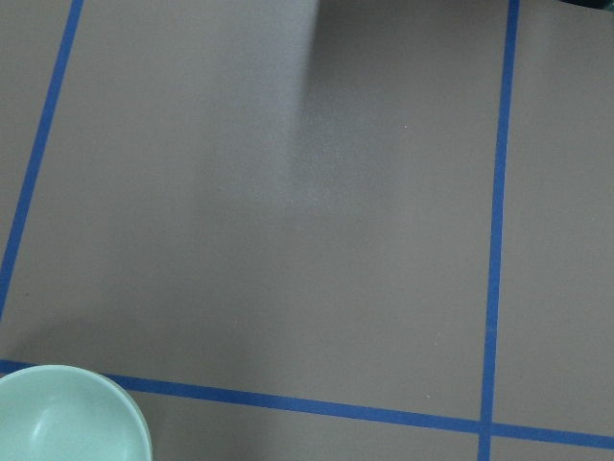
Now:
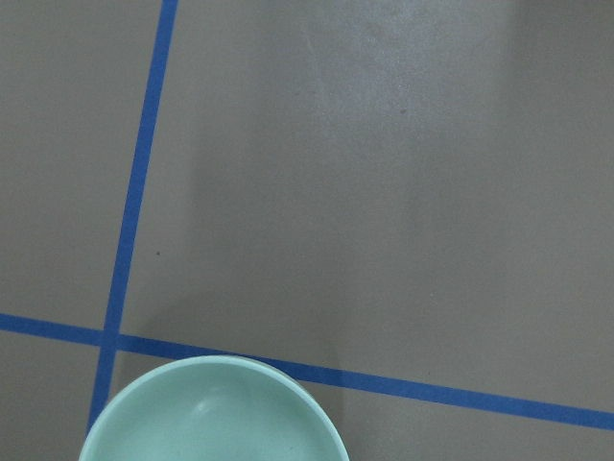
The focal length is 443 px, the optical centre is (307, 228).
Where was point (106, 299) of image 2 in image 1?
out of view
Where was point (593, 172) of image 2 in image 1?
[350, 232]
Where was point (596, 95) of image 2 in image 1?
[353, 180]
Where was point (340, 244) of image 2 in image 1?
[169, 285]
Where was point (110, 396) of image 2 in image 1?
out of view
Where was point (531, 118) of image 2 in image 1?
[309, 195]
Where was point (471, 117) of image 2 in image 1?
[267, 194]
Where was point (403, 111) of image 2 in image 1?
[219, 189]
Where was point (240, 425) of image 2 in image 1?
[83, 428]
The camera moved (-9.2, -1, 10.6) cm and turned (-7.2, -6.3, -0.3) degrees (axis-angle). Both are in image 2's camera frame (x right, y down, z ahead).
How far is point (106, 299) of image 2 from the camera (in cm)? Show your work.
In image 1: out of view, so can't triangulate
Estimated depth ≈ 27.2 cm
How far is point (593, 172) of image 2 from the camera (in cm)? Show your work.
In image 1: (350, 232)
Lens distortion: small
With the camera's turn undone = (350, 232) rotated by (7.2, 6.3, 0.3) degrees = (401, 176)
Parallax in x = 401 - 593 = -192 px
Pixels from centre = 401 - 307 = 94 px
Depth = (focal length * move right - pixels from centre * move ahead) / parallax = (443 * (-9.2) - 94 * 10.6) / (-192) = (-4075.6 - 996.4) / (-192) = -5072 / (-192) = 26.4 cm
